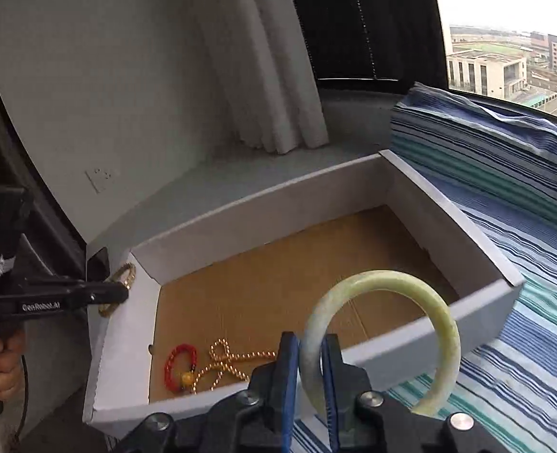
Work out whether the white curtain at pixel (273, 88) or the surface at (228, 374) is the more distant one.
I'd go with the white curtain at pixel (273, 88).
